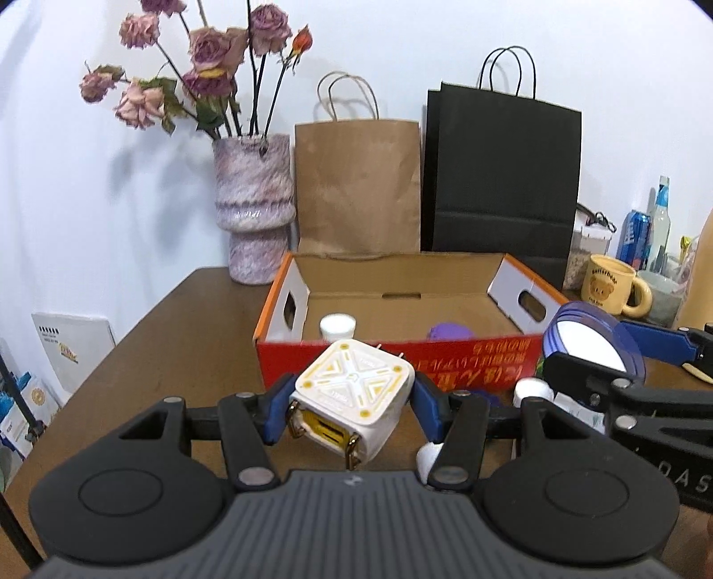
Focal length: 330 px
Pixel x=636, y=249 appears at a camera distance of 549 mm.
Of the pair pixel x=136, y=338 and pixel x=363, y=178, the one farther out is pixel x=363, y=178.
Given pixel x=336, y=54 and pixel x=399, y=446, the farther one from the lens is pixel x=336, y=54.
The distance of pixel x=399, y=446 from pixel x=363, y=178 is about 408 mm.
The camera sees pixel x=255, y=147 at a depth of 436 mm.
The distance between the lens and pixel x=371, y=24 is 444 mm.
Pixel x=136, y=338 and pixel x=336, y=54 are 562 mm apart.
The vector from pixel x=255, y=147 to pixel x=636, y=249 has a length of 801 mm.
